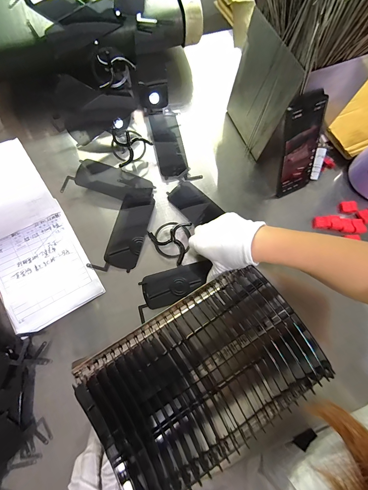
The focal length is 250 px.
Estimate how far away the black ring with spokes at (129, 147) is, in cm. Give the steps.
Opposite edges: (114, 156), (151, 142)
Real size ≈ 7.8 cm
Size in the image = √((151 - 114)² + (156 - 142)²) = 40 px
Distance from the camera = focal length · real size / size in the image = 250 · 7.8 / 40 = 48.8 cm
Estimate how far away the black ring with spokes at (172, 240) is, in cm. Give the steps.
Opposite edges: (147, 234), (190, 234)
Real size ≈ 8.2 cm
Size in the image = 190 - 147 = 43 px
Distance from the camera = focal length · real size / size in the image = 250 · 8.2 / 43 = 47.7 cm
